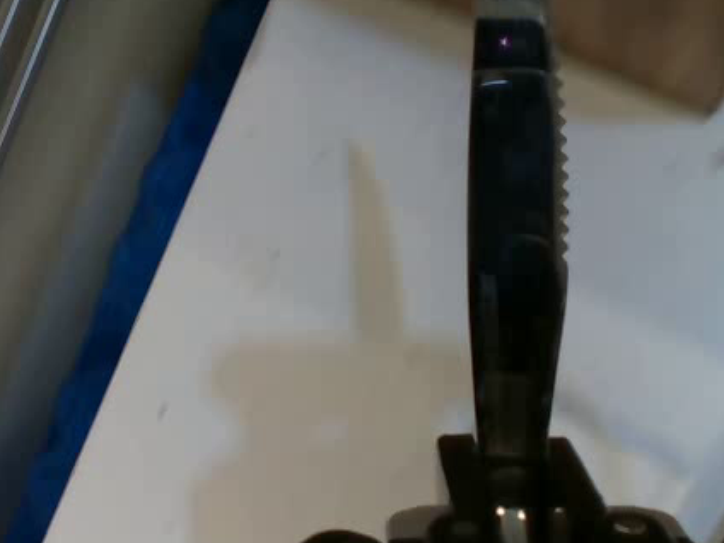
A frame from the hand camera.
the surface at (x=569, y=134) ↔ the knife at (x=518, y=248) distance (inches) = 9.5
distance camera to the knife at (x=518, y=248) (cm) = 16.4
